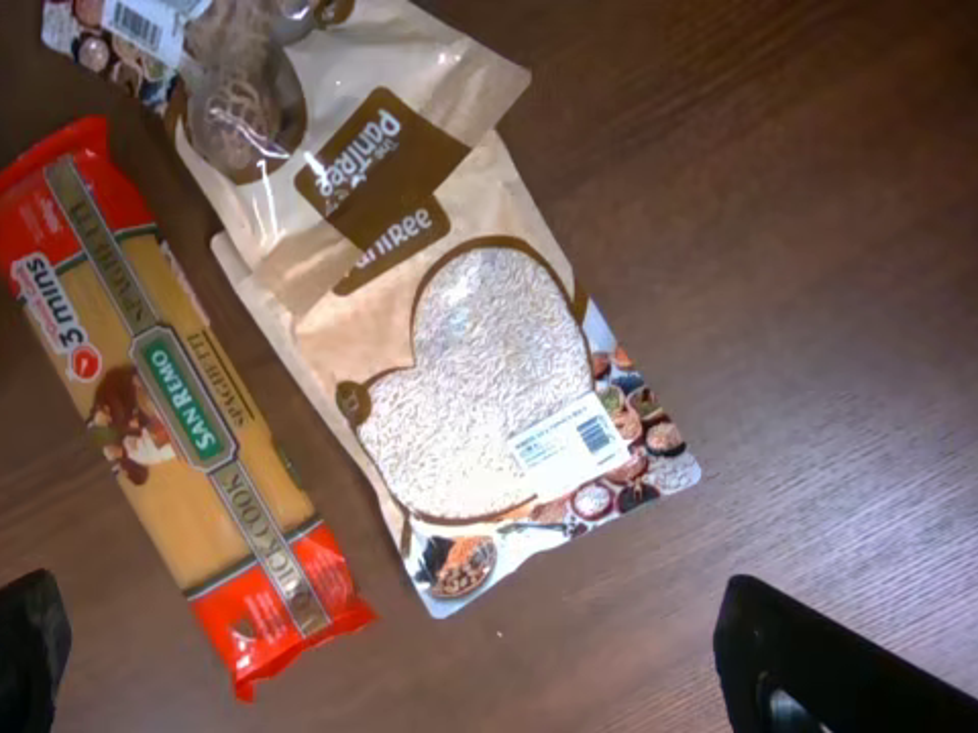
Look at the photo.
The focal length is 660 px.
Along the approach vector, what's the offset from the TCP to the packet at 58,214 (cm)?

27.1

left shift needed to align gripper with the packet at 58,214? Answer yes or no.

yes

